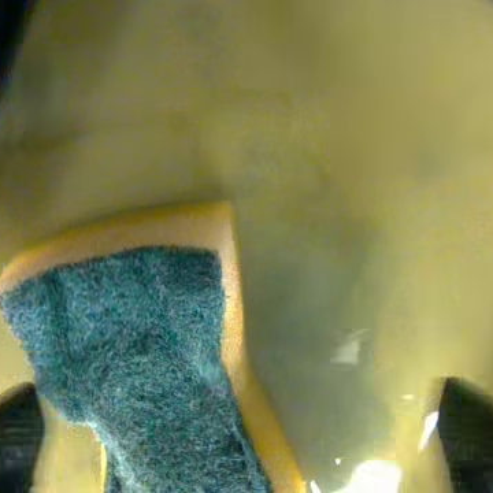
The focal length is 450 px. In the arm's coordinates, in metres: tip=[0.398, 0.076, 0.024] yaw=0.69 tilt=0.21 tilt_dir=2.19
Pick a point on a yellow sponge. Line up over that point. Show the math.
Yellow sponge: at (140, 341)
Going straight down, the gripper lands at: (240, 392)
Error right in the picture ≈ -0.021 m
Error up in the picture ≈ 0.014 m
Picture right, in the arm's axes = (cos(yaw), sin(yaw)) = (cos(0.69), sin(0.69)) = (0.771, 0.637)
Picture up, in the arm's axes = (-sin(yaw), cos(yaw)) = (-0.637, 0.771)
Move = error right · picture right + error up · picture up = -0.021 · (0.771, 0.637) + 0.014 · (-0.637, 0.771) = (-0.025, -0.003) m
Goal = tip + move = (0.398, 0.076) + (-0.025, -0.003) = (0.373, 0.073) m
Distance to move = √((-0.025)² + (-0.003)²) = 0.025 m
Already lined up (within 0.02 m)? 0.025 ≥ 0.02, so no
